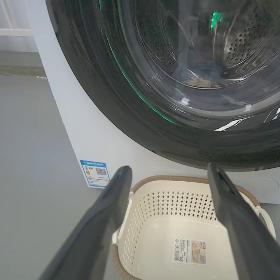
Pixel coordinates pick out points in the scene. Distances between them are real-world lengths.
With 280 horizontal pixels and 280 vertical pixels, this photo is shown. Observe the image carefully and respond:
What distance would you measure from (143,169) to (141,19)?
0.33 m

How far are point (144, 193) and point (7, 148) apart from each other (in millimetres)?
568

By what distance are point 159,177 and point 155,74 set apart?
24.0 cm

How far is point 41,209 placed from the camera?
0.56 metres

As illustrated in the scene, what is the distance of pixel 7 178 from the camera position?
654 mm

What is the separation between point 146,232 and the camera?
48.4 centimetres

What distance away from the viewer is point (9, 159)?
713 mm

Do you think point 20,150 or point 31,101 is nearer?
point 20,150

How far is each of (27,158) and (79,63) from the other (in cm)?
53.3

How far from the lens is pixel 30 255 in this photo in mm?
475

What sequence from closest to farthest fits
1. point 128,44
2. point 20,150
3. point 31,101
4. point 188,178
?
point 128,44
point 188,178
point 20,150
point 31,101

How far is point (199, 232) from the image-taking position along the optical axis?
468 mm

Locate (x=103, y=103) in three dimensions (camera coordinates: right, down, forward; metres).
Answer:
(-0.064, -0.065, 0.349)

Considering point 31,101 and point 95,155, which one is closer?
point 95,155

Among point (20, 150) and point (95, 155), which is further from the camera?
point (20, 150)

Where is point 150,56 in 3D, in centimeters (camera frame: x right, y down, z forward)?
(1.6, -14.2, 32.2)

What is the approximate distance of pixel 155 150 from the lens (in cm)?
39.3

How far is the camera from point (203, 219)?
486 mm

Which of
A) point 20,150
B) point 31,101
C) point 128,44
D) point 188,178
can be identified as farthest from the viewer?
point 31,101

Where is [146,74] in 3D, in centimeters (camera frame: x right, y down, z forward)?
(1.1, -11.6, 33.7)

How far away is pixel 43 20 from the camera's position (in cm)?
30.9

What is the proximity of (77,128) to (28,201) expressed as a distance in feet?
0.99

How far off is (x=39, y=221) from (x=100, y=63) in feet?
1.47
